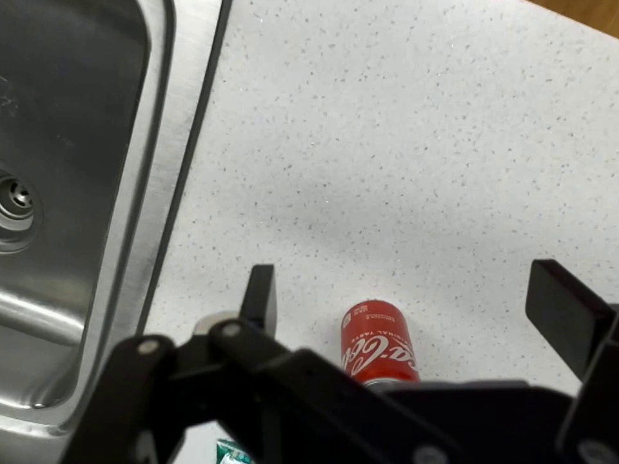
the can at column 376, row 341 range from camera: 13.7 in.
the surface at column 262, row 55 range from camera: 13.2 in.
the surface at column 107, row 87 range from camera: 18.5 in.
the surface at column 341, row 426 range from camera: 3.1 in.
the surface at column 241, row 85 range from camera: 13.5 in.
the surface at column 2, row 258 range from camera: 21.7 in.
distance between the surface at column 286, row 212 and the surface at column 262, row 55: 4.6 in.
the surface at column 286, row 212 depth from viewpoint: 14.8 in.
